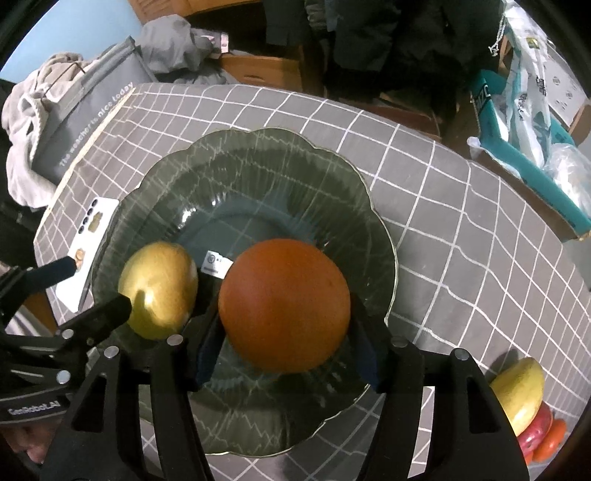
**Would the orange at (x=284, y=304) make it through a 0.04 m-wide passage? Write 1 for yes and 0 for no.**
0

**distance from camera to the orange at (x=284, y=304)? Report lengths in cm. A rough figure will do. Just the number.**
7

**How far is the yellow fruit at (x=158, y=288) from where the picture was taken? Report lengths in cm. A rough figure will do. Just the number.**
13

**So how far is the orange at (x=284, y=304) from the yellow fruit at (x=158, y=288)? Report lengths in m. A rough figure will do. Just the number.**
0.10

